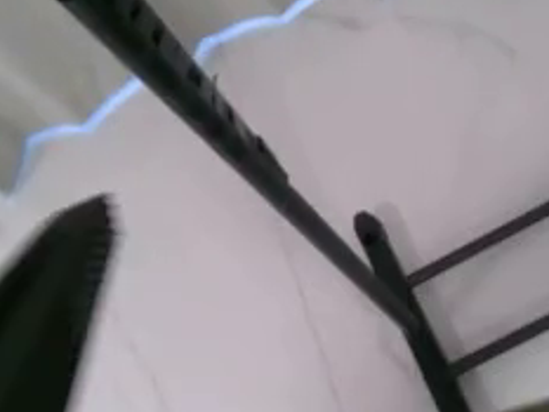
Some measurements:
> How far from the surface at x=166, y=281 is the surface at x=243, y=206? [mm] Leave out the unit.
179
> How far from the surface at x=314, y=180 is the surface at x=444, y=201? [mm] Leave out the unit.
219
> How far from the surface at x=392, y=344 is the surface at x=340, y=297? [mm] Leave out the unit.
111
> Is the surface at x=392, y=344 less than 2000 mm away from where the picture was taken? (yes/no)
Yes.
